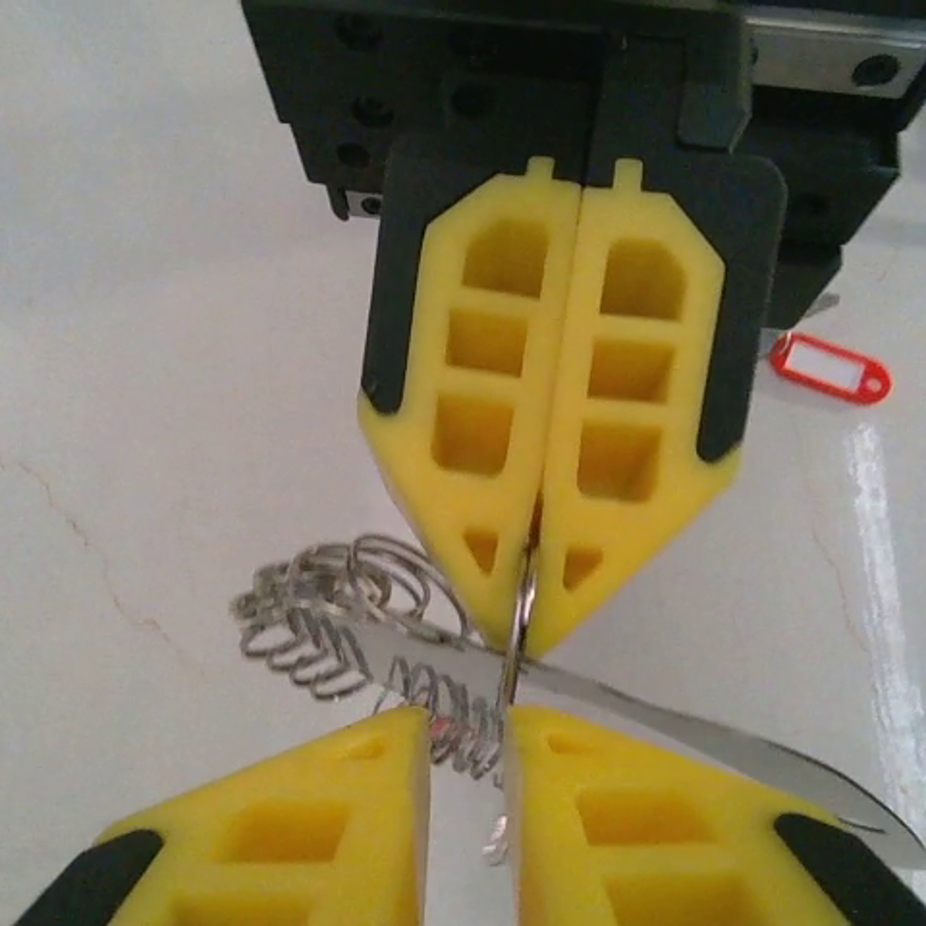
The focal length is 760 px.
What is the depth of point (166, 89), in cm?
43.4
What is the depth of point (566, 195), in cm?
10.1
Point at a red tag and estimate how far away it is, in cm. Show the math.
Pixel: (832, 367)
Opposite edges: (770, 348), (890, 391)
Size in pixels = sqrt((890 - 770)^2 + (391 - 348)^2) = 127 px
True size: about 5.0 cm
Depth = focal length * true size / size in pixels = 760 * 5.0 / 127 = 29.9 cm
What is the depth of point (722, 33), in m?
0.100
